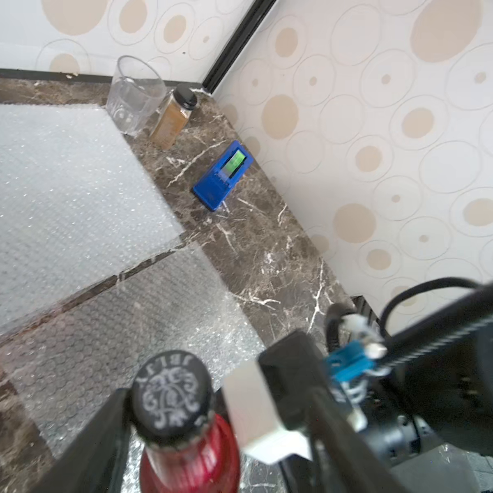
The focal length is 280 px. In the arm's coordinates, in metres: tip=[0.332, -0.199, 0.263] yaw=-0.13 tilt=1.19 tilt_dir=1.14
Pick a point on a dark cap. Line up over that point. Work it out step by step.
Dark cap: at (172, 382)
Going straight down, the gripper lands at: (61, 437)
Offset right in the image: about -0.019 m, after correcting for the viewing angle (in raw pixels, the point is right of the landing spot)
Offset up in the image: about 0.004 m
Image right, in the arm's axes = (cos(yaw), sin(yaw)) = (cos(-0.13), sin(-0.13)) = (0.992, -0.130)
Image up, in the arm's axes = (-sin(yaw), cos(yaw)) = (0.130, 0.992)
Move = offset right * image right + offset up * image up = -0.019 * (0.992, -0.130) + 0.004 * (0.130, 0.992) = (-0.018, 0.006) m
Goal = tip + move = (0.332, -0.199) + (-0.018, 0.006) = (0.314, -0.193) m
Distance to move = sqrt((-0.018)^2 + 0.006^2) = 0.019 m
Lined up to begin with (within 0.02 m)? 0.019 < 0.02, so yes
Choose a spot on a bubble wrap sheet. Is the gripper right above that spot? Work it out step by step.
Bubble wrap sheet: at (169, 309)
Going straight down, the gripper lands at: (61, 437)
Offset right in the image: about 0.101 m
Offset up in the image: about 0.147 m
Image right, in the arm's axes = (cos(yaw), sin(yaw)) = (cos(-0.13), sin(-0.13)) = (0.992, -0.130)
Image up, in the arm's axes = (-sin(yaw), cos(yaw)) = (0.130, 0.992)
Move = offset right * image right + offset up * image up = 0.101 * (0.992, -0.130) + 0.147 * (0.130, 0.992) = (0.119, 0.133) m
Goal = tip + move = (0.332, -0.199) + (0.119, 0.133) = (0.451, -0.066) m
Distance to move = sqrt(0.119^2 + 0.133^2) = 0.178 m
Lined up (within 0.02 m)? 0.178 >= 0.02, so no
